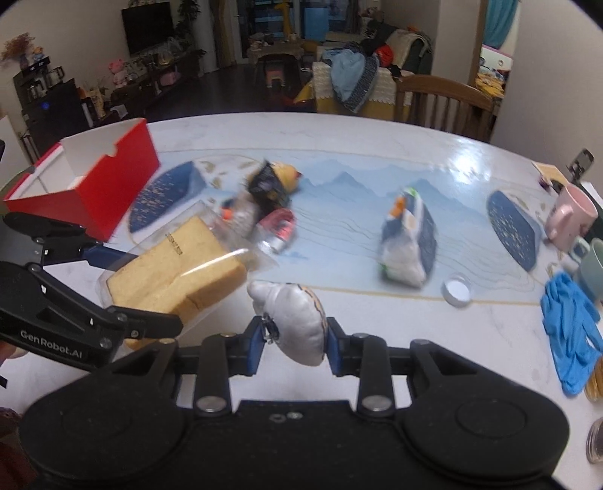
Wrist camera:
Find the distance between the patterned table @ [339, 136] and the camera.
52.7 cm
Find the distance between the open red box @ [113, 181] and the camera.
36.2 cm
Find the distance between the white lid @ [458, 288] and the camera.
29.2 cm
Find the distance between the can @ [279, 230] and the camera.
33.7 cm
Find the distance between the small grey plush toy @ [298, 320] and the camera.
12.2 cm
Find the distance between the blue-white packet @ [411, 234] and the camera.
25.6 cm
